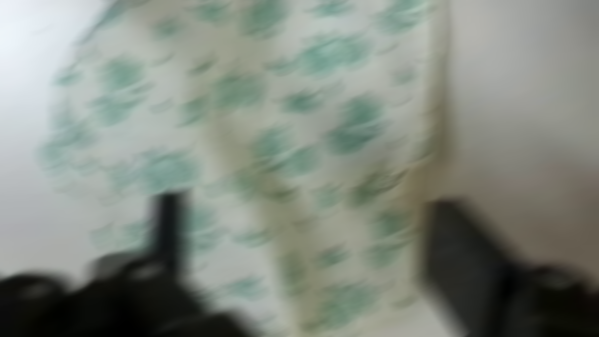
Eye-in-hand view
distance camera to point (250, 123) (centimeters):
30.2
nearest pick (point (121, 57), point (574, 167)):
point (121, 57)
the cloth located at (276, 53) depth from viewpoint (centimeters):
30.5
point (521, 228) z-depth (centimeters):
34.5
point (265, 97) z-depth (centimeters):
30.5
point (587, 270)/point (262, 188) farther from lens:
point (587, 270)
